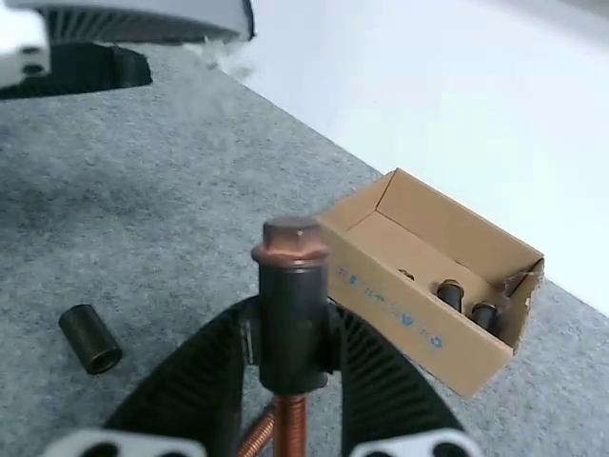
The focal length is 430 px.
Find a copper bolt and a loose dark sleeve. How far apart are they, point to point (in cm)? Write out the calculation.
Copper bolt: at (293, 241), depth: about 11.0 cm
Loose dark sleeve: at (88, 339), depth: about 21.1 cm
Offset across the image: about 11.7 cm
Depth offset = 21.1 - 11.0 = 10.1 cm
Total distance = sqrt(offset across the image^2 + depth offset^2) = sqrt(11.7^2 + 10.1^2) = 15.5 cm
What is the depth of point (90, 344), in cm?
20.9
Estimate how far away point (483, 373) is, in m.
0.261
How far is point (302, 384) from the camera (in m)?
0.113
